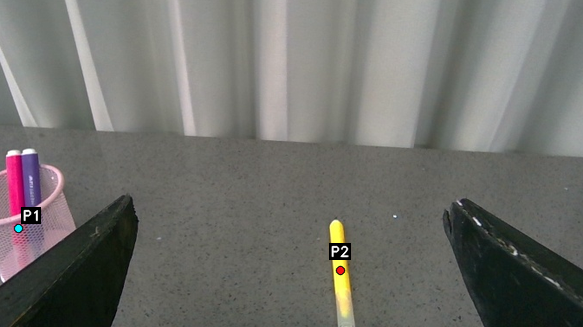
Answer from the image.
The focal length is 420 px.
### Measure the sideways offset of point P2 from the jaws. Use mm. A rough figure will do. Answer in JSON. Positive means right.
{"right_mm": 74}

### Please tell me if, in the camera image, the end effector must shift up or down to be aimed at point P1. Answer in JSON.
{"estimate": "down"}

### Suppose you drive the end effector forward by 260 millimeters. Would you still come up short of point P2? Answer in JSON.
{"estimate": false}

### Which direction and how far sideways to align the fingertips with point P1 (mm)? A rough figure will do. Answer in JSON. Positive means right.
{"right_mm": -215}

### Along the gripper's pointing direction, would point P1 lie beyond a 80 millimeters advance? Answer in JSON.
{"estimate": true}

